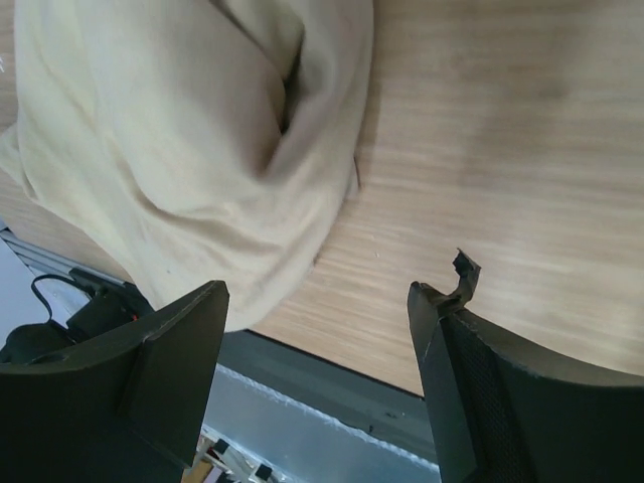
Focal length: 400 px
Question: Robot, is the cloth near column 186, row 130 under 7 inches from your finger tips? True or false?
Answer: True.

